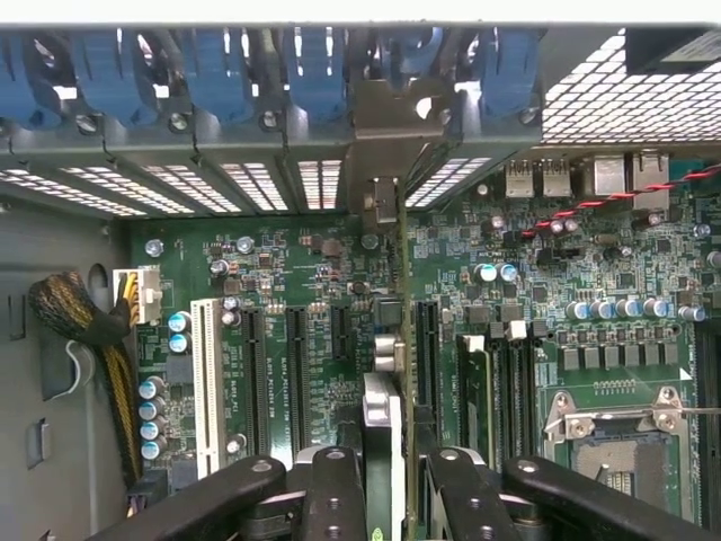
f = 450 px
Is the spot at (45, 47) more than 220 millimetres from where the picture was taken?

No.

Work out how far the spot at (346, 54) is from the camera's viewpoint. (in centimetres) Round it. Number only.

10

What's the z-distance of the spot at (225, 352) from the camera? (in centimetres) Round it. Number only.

20

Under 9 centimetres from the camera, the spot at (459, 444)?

No.

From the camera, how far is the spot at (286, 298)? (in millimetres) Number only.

209

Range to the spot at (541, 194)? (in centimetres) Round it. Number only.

20

